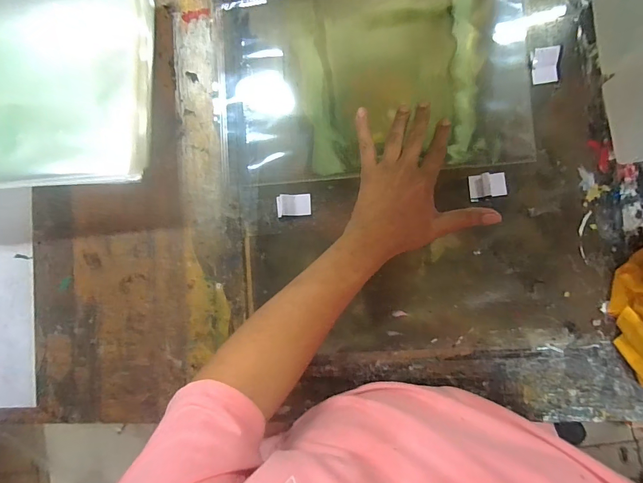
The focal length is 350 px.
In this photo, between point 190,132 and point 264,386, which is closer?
point 264,386

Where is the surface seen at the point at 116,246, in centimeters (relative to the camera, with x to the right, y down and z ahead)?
(-27.8, 0.6, 48.0)

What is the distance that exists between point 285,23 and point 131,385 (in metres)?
0.517

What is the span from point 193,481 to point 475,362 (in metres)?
0.311

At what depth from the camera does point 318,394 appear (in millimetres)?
434

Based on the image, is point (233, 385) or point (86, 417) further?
point (86, 417)

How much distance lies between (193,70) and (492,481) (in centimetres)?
53.6

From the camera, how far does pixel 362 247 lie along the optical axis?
0.383 metres

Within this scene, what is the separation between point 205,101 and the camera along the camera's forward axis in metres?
0.469

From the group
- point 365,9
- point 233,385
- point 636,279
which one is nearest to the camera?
point 233,385

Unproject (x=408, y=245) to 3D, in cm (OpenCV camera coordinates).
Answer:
(9.7, 0.4, 39.5)

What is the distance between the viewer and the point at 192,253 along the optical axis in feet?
1.516

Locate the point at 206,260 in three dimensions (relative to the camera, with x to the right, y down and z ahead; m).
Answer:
(-0.148, 0.025, 0.457)

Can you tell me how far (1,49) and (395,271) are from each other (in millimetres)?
667

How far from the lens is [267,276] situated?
447mm

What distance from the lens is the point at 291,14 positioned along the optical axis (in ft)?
1.516

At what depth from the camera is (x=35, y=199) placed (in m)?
0.499

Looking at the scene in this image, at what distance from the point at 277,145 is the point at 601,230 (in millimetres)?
395

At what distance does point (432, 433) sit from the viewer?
28.7 cm

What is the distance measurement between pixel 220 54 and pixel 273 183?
7.34 inches

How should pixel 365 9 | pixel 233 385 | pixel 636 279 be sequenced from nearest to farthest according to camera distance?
pixel 233 385
pixel 636 279
pixel 365 9

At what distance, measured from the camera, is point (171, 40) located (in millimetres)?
486

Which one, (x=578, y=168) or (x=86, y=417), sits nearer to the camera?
(x=578, y=168)
